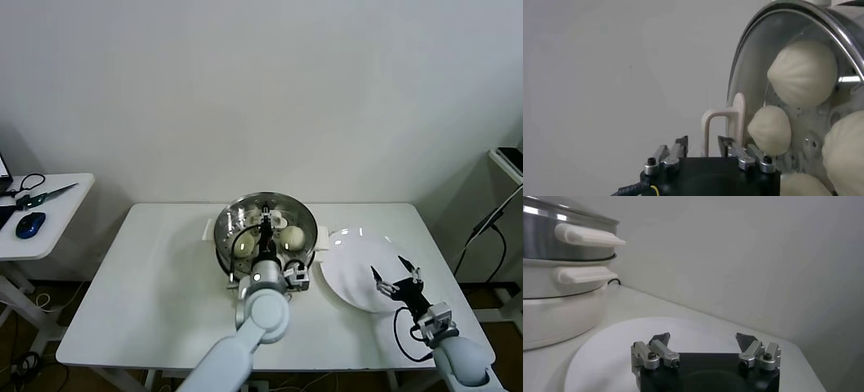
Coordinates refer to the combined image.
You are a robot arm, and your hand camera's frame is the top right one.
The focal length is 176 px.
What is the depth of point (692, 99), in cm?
51.3
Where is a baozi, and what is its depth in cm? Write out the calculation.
Position in the image: (802, 72)
Edge pixels: (777, 56), (831, 90)
Size in pixels = √((831 - 777)² + (90 - 56)²) = 64 px
Physical size ≈ 6.7 cm
Distance = focal length · physical size / size in pixels = 176 · 6.7 / 64 = 18.4 cm
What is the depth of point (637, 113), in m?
0.510
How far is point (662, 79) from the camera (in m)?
0.503
